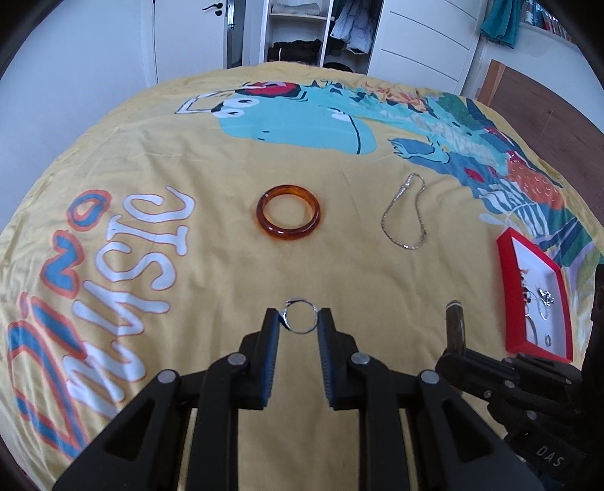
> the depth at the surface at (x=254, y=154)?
Around 32.8 cm
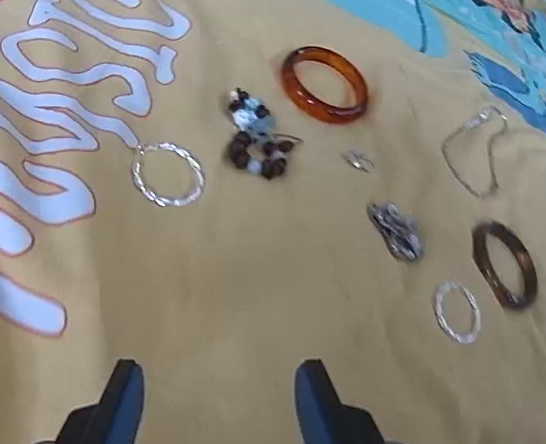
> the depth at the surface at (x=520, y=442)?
Around 22.7 cm
